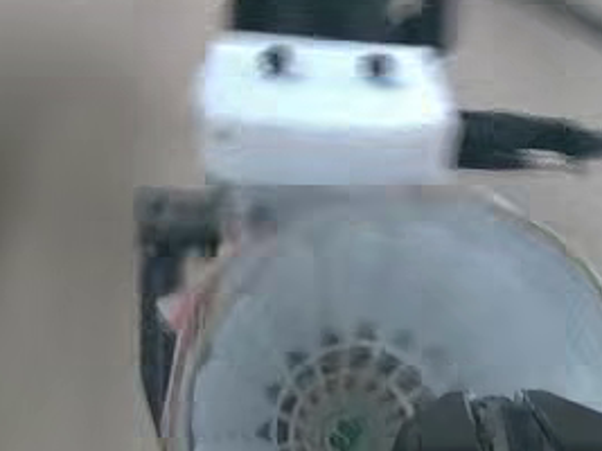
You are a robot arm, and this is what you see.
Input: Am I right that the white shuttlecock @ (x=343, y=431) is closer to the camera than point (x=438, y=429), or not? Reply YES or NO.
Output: NO
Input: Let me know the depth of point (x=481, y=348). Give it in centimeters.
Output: 13.5 centimeters
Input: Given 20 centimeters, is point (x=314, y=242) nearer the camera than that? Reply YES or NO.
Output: YES
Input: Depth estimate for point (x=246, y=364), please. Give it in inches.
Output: 5.4 inches
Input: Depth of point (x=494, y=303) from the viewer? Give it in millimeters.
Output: 136 millimeters
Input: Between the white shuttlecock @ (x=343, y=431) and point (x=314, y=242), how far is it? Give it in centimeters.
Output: 2.9 centimeters
